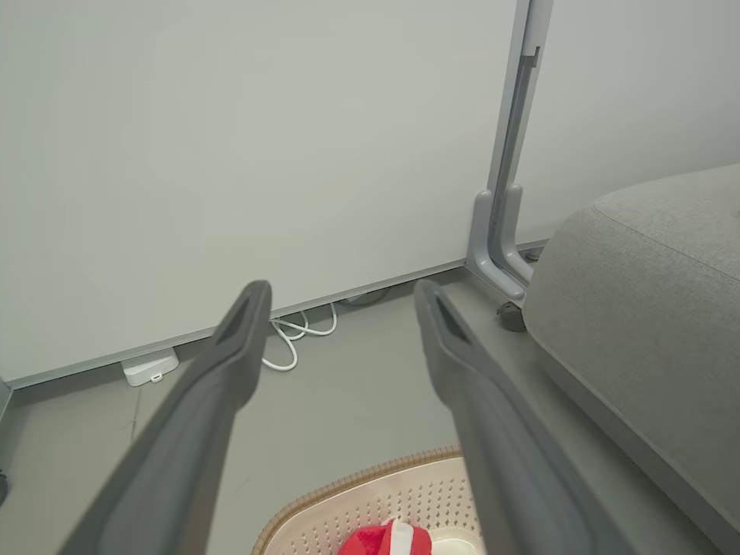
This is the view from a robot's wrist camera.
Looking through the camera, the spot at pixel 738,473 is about 36 cm away.
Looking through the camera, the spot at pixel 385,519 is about 44 cm away.
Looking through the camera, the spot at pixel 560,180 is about 86 cm away.
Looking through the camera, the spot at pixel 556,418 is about 62 cm away.
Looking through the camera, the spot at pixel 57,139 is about 45 cm away.
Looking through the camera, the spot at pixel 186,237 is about 59 cm away.
